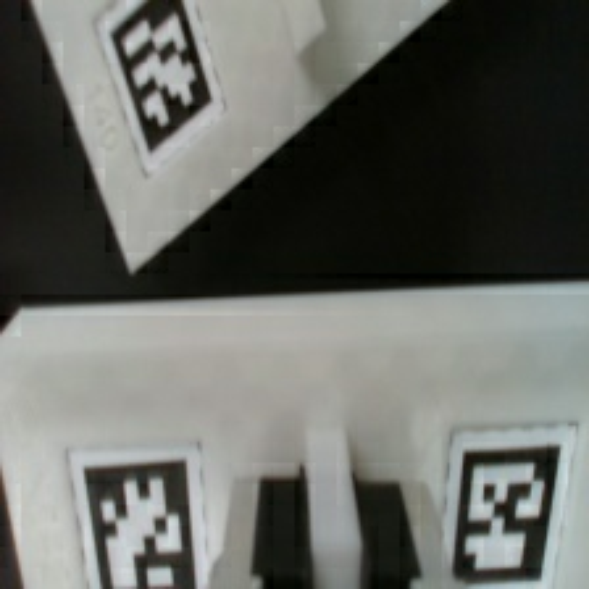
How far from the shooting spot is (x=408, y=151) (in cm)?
13.3

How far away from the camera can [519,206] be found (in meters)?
0.138

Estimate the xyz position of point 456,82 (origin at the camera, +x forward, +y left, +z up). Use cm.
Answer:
(12.9, -4.9, 3.6)

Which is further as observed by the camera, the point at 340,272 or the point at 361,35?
the point at 340,272

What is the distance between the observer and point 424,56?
12.8 centimetres

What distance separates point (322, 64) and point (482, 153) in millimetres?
57

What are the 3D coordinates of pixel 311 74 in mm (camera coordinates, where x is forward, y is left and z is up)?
(115, -4, 33)

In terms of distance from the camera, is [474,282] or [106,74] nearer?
[106,74]

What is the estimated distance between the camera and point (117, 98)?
11.4cm

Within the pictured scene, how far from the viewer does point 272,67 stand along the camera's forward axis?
0.114 m

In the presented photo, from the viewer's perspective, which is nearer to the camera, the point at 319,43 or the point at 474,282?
the point at 319,43

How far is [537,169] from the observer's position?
0.136 m

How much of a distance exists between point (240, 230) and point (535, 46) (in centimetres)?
9.7

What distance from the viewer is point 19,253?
13.2cm

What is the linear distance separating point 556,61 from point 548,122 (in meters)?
0.010

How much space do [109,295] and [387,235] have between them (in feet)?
0.303

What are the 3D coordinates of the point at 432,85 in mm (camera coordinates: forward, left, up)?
(129, -42, 36)

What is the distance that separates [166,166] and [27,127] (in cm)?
4.6

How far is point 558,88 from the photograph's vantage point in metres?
0.131

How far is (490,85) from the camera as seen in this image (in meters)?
0.130

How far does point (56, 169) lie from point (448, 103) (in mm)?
122
